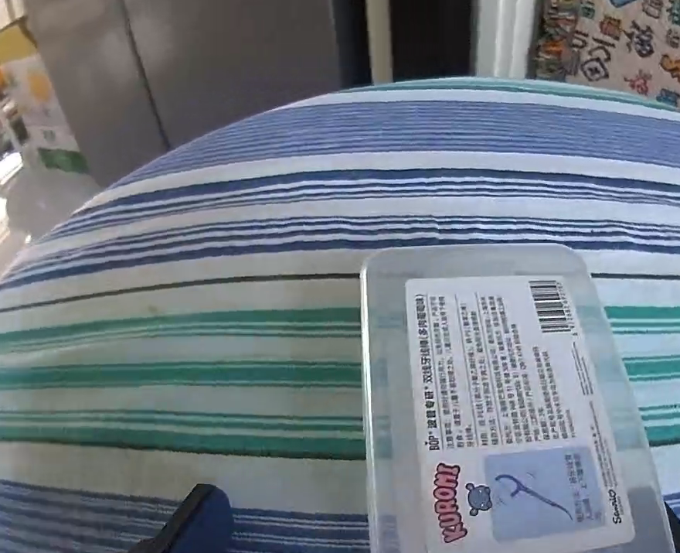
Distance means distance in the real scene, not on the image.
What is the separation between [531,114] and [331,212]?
111 millimetres

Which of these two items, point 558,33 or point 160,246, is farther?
point 558,33

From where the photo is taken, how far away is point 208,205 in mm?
179

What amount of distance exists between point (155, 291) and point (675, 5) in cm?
45.7

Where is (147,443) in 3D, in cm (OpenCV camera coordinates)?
(-5.4, 4.3, 11.8)

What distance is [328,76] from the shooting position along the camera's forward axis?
0.53 metres

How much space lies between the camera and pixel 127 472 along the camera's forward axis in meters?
0.11

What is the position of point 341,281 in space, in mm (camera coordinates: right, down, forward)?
(0, 2, 144)

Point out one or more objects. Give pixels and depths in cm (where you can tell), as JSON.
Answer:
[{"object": "striped tablecloth", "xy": [195, 341], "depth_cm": 13.8}, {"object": "grey fridge", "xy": [180, 1], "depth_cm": 52.6}, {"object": "clear plastic box", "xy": [497, 426]}]

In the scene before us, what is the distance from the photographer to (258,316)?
0.14 meters

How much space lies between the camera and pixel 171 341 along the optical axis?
13.9cm

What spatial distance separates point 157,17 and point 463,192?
0.60m

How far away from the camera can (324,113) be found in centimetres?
21.7

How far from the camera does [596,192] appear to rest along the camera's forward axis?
0.16 m

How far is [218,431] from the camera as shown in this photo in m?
0.12

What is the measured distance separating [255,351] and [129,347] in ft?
0.14

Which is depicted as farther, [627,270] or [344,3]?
[344,3]

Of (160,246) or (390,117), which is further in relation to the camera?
(390,117)
